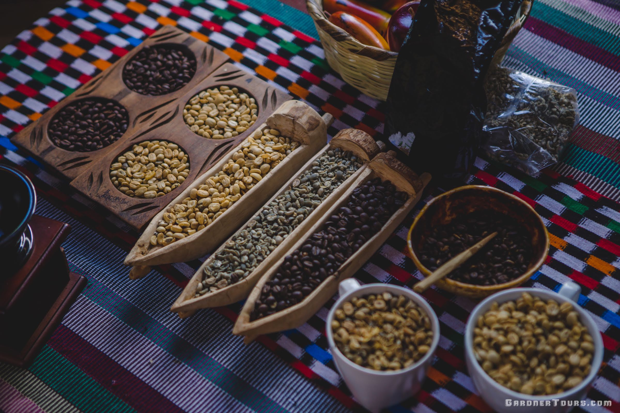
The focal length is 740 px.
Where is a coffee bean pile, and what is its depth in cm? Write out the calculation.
Pixel: (277, 220)
Edge pixels: (195, 296), (350, 152)
Span in the image = sqrt((350 - 195)^2 + (296 - 152)^2) = 212 px
True span ≈ 19.6 cm
Distance from the camera = focal length * true span / span in the image = 740 * 19.6 / 212 = 68.4 cm
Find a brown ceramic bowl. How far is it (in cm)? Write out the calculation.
Pixel: (470, 205)
Edge pixels: (411, 224), (548, 237)
Span in the image = sqrt((548 - 411)^2 + (237 - 224)^2) = 138 px
True span ≈ 12.3 cm
Distance from the camera = focal length * true span / span in the image = 740 * 12.3 / 138 = 66.0 cm
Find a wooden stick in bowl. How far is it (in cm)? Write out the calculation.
Pixel: (451, 264)
Edge pixels: (415, 291), (496, 233)
Span in the image = sqrt((496 - 415)^2 + (291 - 233)^2) = 100 px
True span ≈ 8.5 cm
Distance from the camera = focal length * true span / span in the image = 740 * 8.5 / 100 = 62.9 cm
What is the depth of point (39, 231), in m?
0.646
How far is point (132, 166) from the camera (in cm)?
75.0
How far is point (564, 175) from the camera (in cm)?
74.5
